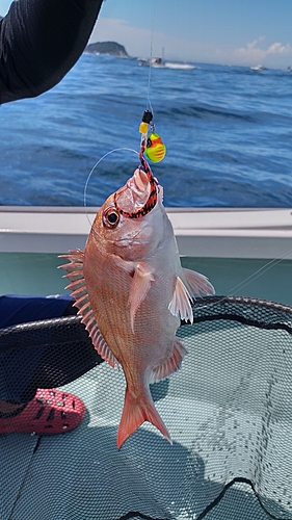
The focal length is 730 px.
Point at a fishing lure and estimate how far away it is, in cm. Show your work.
Location: (152, 139)
Edge pixels: (144, 111), (158, 161)
Size in pixels = √((158 - 144)² + (161 - 111)²) = 52 px
Actual size ≈ 5.5 cm
Depth = focal length × actual size / size in pixels = 730 × 5.5 / 52 = 77.2 cm
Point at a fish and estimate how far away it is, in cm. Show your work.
Location: (135, 293)
Edge pixels: (141, 162), (141, 422)
Size in pixels = 422 - 162 = 260 px
Actual size ≈ 27.9 cm
Depth = focal length × actual size / size in pixels = 730 × 27.9 / 260 = 78.3 cm
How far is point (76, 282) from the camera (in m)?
0.815
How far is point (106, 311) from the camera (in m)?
0.790
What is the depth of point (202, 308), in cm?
107.4
